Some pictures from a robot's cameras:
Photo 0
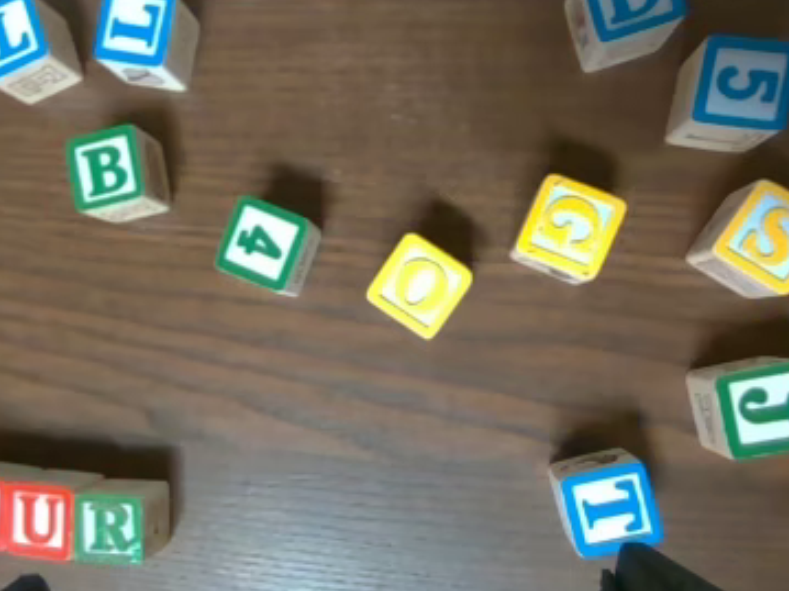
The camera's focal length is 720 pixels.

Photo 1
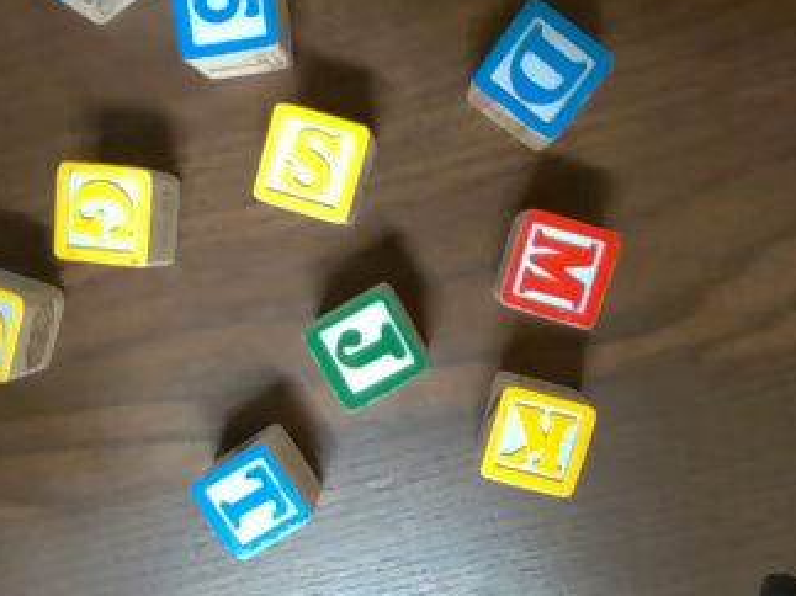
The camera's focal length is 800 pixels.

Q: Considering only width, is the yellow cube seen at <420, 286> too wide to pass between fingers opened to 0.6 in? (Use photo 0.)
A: Yes
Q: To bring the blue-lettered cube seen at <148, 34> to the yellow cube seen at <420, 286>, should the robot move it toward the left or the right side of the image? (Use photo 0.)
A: right
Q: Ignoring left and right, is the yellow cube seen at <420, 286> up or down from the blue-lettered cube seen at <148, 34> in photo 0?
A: down
